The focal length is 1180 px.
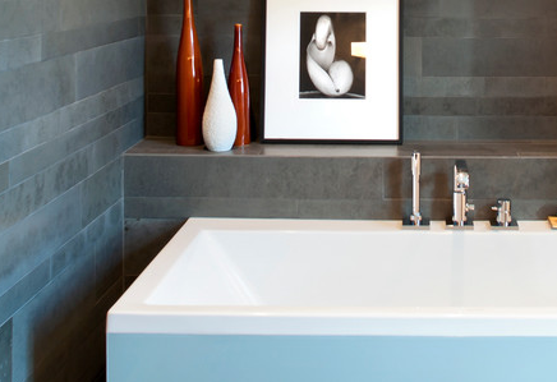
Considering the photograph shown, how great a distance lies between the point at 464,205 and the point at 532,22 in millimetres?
843

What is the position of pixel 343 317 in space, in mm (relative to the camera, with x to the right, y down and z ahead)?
(161, 314, 2949)

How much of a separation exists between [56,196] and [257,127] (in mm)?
1245

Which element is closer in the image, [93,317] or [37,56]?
[37,56]

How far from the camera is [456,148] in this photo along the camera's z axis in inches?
167

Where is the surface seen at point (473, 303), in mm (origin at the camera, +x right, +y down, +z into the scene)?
(652, 376, 3949)

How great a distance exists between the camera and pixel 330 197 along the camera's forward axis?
4.11 meters

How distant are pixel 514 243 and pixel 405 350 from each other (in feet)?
3.65

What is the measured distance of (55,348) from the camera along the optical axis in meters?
3.41

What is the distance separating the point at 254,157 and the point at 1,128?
4.44 ft

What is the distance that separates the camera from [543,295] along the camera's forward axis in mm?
3963

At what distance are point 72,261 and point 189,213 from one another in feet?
2.22

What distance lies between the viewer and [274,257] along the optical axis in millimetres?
3969

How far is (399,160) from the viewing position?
13.4 ft

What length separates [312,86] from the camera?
4368 millimetres

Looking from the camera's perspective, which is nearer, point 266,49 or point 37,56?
point 37,56

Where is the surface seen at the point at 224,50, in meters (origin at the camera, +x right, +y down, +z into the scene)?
(-0.20, -0.53, 4.47)

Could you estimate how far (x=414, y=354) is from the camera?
295cm

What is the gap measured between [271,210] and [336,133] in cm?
44

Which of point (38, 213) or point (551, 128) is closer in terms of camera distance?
point (38, 213)

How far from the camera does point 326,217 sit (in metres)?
4.11
